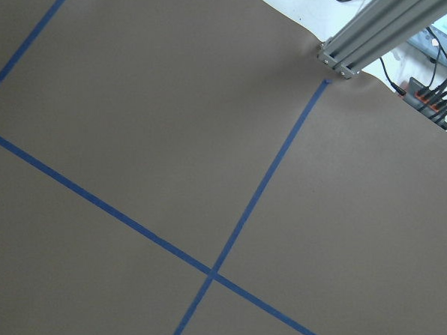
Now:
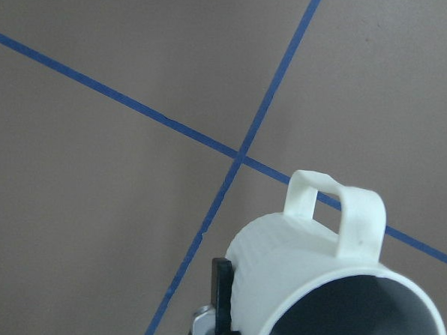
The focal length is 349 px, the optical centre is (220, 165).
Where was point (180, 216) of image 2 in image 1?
[157, 322]
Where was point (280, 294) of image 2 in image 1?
out of view
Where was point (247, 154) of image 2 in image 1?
[218, 272]
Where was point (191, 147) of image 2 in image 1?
[174, 263]
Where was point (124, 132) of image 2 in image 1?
[119, 246]
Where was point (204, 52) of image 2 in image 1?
[192, 188]
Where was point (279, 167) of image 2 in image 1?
[243, 285]
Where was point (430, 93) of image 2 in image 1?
[358, 235]
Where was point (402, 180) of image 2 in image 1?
[337, 302]
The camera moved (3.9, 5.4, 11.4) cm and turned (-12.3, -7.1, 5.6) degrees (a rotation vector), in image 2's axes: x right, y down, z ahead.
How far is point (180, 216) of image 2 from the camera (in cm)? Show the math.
Same point in image 1: (157, 322)
Lens distortion: small
With the camera's turn undone = (157, 322) rotated by (12.3, 7.1, -5.6) degrees = (215, 240)
Parallax in x = 215 - 180 = 35 px
Pixels from centre = 215 - 220 = -5 px
Depth = (focal length * move right - pixels from centre * move ahead) / parallax = (349 * 3.9 - (-5) * 11.4) / 35 = (1361.1 - (-57)) / 35 = 1418.1 / 35 = 40.5 cm
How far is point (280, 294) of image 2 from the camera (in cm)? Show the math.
Same point in image 1: out of view, so can't triangulate
Depth ~ 15.4 cm
